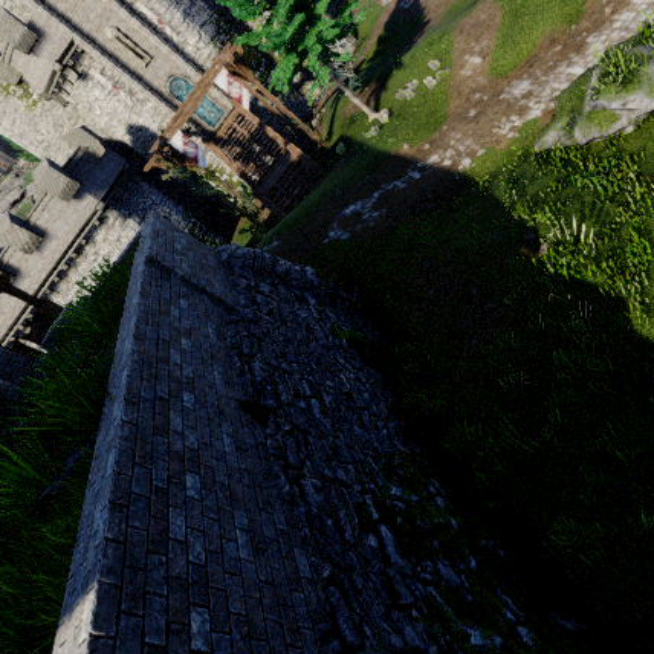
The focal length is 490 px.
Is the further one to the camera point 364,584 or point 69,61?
point 69,61

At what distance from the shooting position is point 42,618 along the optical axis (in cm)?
463

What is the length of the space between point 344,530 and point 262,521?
1248 millimetres

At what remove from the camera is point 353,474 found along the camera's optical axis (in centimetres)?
729

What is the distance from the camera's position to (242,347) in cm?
898

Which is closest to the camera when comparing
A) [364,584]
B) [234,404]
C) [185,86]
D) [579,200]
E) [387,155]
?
[364,584]

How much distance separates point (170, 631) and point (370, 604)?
7.73 ft

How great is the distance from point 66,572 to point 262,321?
6373 millimetres

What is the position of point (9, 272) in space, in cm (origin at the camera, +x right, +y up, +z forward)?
(-1891, 335, 3039)

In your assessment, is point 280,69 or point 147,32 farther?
point 147,32

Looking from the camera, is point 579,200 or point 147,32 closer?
point 579,200

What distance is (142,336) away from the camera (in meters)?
6.99

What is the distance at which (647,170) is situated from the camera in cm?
1103

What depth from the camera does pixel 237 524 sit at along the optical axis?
5131 mm

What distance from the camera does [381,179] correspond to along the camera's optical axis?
1960cm

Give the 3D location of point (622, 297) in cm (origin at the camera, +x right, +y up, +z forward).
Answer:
(572, 59, 910)

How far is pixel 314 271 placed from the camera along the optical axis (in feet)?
47.9

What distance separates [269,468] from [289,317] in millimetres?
5514

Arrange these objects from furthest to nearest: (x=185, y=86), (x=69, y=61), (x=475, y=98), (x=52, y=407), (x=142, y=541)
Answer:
(x=185, y=86) → (x=69, y=61) → (x=475, y=98) → (x=52, y=407) → (x=142, y=541)

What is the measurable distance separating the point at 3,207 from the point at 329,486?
232 feet

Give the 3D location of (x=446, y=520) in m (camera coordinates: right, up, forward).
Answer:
(1.83, -2.89, 7.40)

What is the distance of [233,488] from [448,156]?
51.4ft

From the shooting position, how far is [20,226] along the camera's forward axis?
95.5 ft
